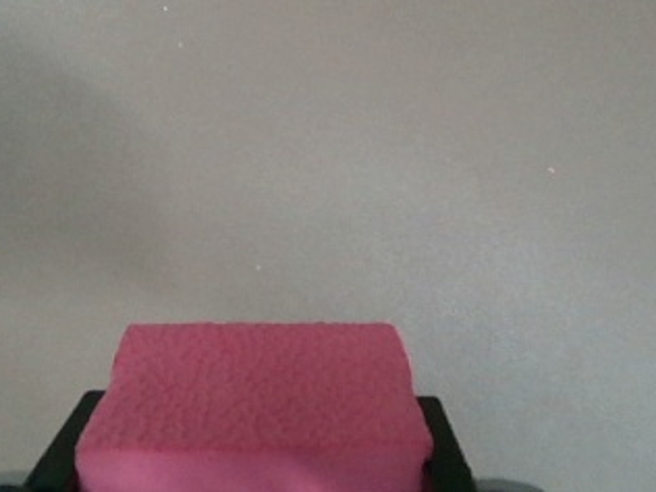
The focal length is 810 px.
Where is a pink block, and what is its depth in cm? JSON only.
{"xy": [252, 455], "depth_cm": 12.4}
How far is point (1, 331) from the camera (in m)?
0.308
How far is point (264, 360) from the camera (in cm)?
15.6
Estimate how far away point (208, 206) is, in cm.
32.0
